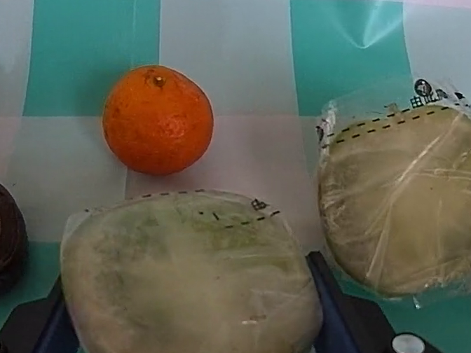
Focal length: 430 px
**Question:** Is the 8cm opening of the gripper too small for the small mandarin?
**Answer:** no

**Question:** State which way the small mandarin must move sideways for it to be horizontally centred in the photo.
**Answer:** right

